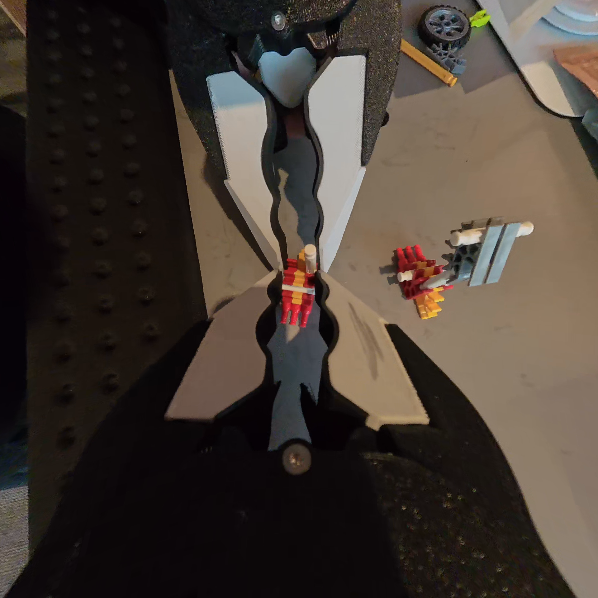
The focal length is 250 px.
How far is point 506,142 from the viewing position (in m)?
0.202

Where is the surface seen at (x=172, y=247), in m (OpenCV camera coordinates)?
(-0.078, -0.032, 0.155)

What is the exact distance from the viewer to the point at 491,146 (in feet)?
0.657

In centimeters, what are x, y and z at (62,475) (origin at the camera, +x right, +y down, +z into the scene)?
(-11.9, 8.9, 12.6)

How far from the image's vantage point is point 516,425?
0.155 metres

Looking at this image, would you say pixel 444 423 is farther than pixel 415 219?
No

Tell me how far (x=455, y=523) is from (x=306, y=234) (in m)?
0.163

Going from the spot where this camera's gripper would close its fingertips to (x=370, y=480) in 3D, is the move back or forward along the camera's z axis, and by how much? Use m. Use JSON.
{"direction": "back", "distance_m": 0.104}

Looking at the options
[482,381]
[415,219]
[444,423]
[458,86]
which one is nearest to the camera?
[444,423]

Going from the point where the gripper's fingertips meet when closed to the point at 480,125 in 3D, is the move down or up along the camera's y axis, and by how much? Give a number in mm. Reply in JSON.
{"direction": "up", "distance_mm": 127}

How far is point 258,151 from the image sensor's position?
0.392 feet

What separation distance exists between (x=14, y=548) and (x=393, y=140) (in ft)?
4.407

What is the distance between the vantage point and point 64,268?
150 millimetres

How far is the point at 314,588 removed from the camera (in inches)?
1.45

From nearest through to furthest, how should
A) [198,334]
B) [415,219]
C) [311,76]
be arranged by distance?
[198,334] → [311,76] → [415,219]

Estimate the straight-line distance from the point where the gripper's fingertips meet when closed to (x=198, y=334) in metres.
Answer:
0.079

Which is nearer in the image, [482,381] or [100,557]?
[100,557]

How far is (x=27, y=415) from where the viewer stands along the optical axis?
13.3cm

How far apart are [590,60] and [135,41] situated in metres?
0.363

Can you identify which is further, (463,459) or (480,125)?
(480,125)

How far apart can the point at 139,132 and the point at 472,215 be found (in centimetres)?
24.4

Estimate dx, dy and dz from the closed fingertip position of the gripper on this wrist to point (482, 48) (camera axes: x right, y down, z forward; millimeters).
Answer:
(163, -208, 71)

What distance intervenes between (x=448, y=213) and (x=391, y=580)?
0.207 meters

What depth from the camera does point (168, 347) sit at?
0.461 ft

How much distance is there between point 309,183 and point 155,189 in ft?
0.348

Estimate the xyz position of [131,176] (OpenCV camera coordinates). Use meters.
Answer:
(-0.109, -0.080, 0.163)

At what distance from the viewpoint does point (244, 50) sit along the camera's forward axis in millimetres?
103
